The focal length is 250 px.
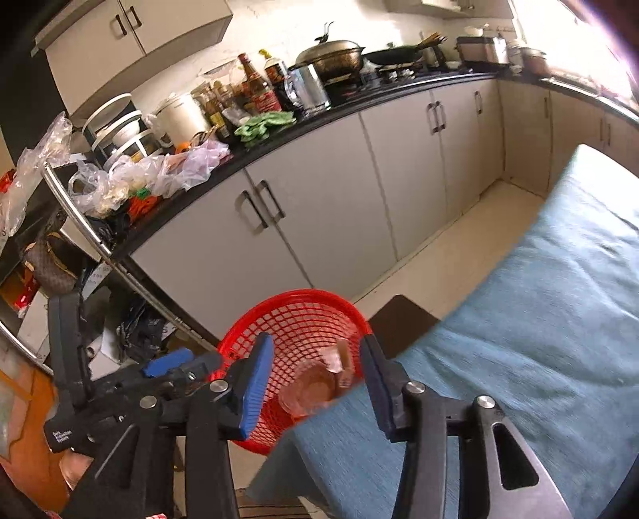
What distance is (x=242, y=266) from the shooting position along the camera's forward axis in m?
0.718

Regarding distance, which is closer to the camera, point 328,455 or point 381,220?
point 328,455

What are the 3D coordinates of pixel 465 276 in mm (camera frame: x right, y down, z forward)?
(680, 3, 950)

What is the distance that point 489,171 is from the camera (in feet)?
3.656

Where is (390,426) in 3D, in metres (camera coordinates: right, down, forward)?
(0.023, 0.046, 0.062)

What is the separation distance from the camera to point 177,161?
0.489 m

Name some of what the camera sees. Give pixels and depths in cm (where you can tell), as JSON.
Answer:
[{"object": "blue cloth", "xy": [539, 319]}, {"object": "tabletop", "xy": [320, 120], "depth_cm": 58.7}]

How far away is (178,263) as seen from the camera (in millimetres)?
608

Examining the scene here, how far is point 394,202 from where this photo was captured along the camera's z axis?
2.887 ft

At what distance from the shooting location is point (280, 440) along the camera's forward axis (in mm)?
151

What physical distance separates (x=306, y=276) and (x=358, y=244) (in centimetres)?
22.7

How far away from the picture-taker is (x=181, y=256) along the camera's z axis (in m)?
0.603

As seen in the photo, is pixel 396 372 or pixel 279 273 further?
pixel 279 273

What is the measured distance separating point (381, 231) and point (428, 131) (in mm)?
469

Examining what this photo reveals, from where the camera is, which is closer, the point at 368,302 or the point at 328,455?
the point at 328,455

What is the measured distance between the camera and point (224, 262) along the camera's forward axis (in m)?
0.682

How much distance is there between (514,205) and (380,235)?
0.999 metres

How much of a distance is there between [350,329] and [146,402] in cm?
25.8
